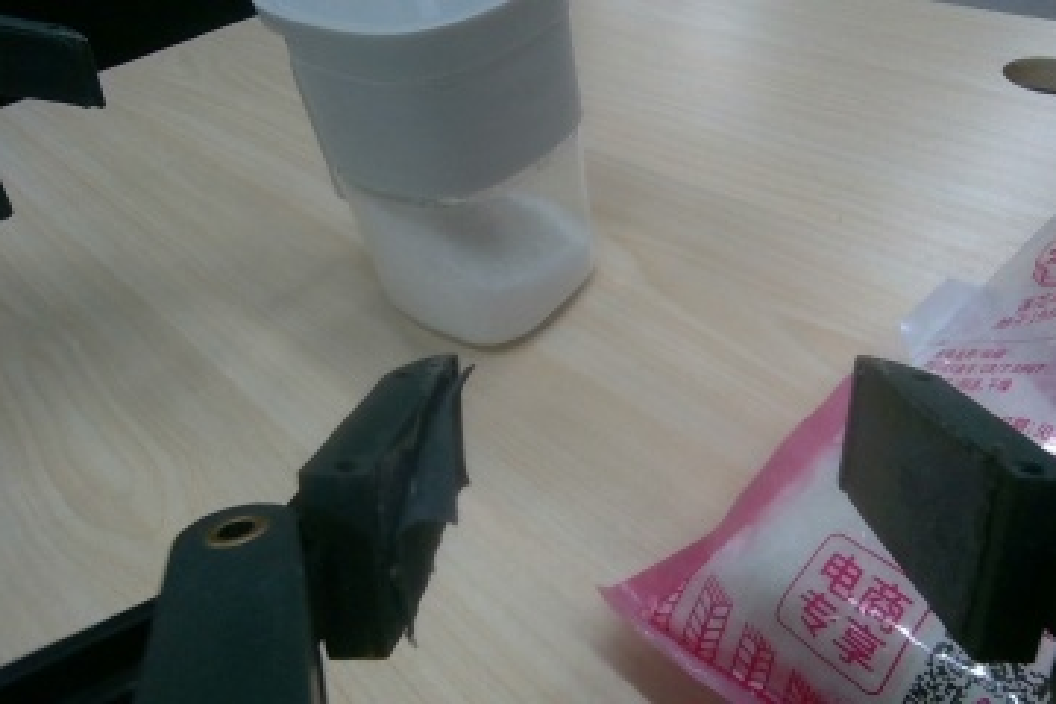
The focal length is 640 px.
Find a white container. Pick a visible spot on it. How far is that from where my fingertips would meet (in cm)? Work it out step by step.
Where the fingertips would meet: pixel (644, 388), depth ≈ 11.2 cm
White container: pixel (438, 83), depth ≈ 16.4 cm
Ahead = object depth - fingertip depth = 16.4 - 11.2 = 5.2 cm
Right of the fingertips ≈ -4.9 cm
Down from the fingertips ≈ -7.6 cm
Total distance = √(ahead² + right² + down²) = √(5.2² + (-4.9)² + (-7.6)²) = 10.4 cm
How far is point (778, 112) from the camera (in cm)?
34.4
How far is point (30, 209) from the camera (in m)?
0.333
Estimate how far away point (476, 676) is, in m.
0.160
